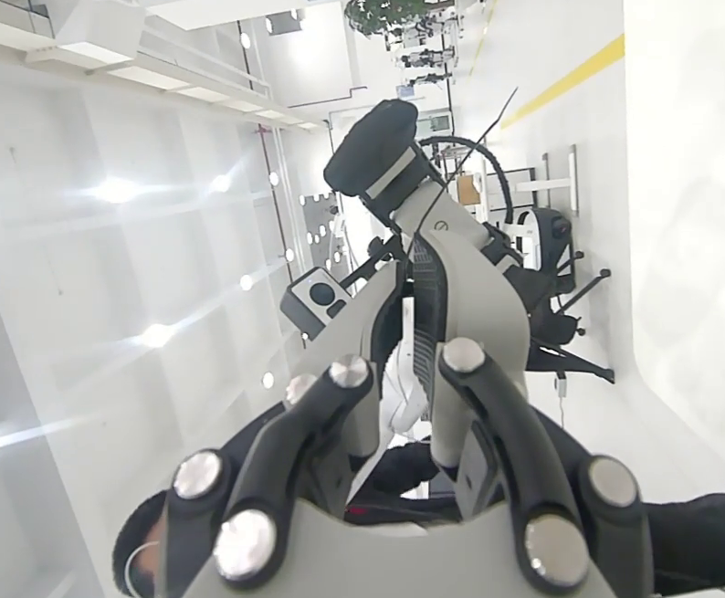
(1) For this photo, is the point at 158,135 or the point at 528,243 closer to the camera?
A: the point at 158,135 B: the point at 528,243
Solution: B
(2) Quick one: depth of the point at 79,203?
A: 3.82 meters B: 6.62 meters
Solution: B
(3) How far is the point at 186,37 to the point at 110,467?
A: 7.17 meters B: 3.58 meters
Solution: A
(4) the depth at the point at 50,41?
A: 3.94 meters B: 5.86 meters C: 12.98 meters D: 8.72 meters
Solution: B
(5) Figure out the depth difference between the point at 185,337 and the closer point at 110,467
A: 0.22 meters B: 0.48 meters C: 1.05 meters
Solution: C
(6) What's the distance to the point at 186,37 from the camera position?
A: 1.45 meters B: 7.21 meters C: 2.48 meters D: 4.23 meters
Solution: B
